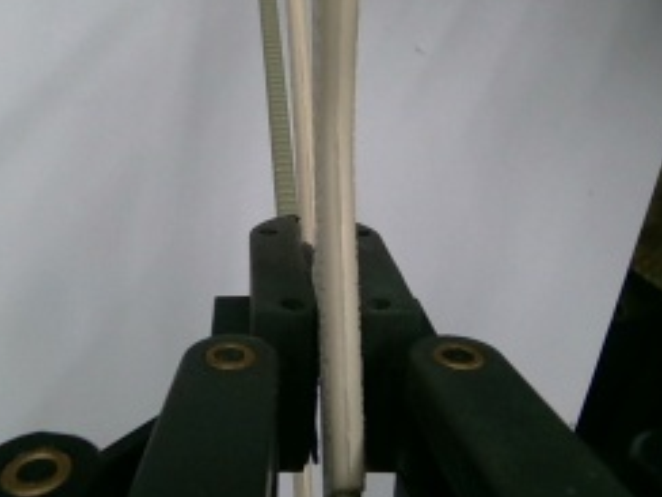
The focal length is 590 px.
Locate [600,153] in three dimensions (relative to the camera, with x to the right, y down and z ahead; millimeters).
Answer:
(120, -42, 278)

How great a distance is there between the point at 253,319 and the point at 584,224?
0.692ft

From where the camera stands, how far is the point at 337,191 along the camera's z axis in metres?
0.075

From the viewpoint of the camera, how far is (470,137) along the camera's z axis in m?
0.263

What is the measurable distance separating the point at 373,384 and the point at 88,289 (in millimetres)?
141

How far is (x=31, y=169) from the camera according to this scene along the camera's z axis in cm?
20.5

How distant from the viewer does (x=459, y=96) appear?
27.0 centimetres

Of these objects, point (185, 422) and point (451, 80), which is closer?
point (185, 422)

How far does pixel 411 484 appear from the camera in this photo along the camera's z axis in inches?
3.17

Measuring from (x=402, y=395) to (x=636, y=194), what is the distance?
0.760 feet

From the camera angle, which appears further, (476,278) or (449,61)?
(449,61)

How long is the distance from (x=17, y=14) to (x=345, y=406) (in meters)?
0.229

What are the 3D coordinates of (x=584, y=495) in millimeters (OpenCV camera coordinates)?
(24, 23, 57)

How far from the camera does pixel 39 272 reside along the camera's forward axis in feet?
0.629

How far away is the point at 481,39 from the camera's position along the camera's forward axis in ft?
0.942

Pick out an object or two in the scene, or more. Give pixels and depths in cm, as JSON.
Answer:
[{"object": "pale bar", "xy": [337, 351], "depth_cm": 7.8}]

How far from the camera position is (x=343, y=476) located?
0.075 m

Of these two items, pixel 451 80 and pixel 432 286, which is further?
pixel 451 80
